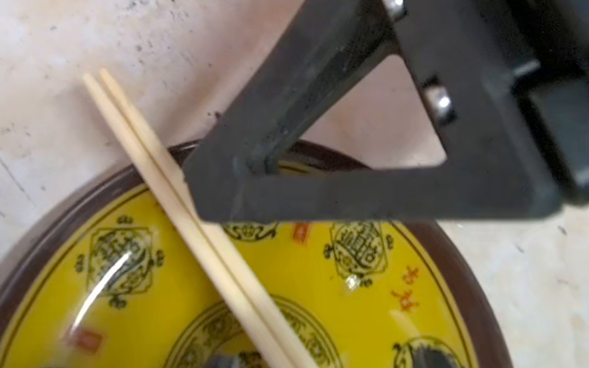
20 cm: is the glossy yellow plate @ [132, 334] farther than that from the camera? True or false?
false
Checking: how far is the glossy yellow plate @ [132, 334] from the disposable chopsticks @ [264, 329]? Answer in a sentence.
The segment joining the glossy yellow plate @ [132, 334] and the disposable chopsticks @ [264, 329] has a length of 3.9 cm.
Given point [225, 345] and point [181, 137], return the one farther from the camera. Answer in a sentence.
Between point [181, 137] and point [225, 345], the one that lies farther from the camera is point [181, 137].
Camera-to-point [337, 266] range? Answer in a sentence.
In this image, the depth of point [337, 266] is roughly 17.8 cm.
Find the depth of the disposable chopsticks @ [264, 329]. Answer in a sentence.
Looking through the camera, the disposable chopsticks @ [264, 329] are about 14.7 cm away.
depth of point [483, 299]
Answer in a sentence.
The estimated depth of point [483, 299] from the camera is 16.9 cm.
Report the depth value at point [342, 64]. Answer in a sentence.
By my estimate, point [342, 64] is 11.3 cm from the camera.
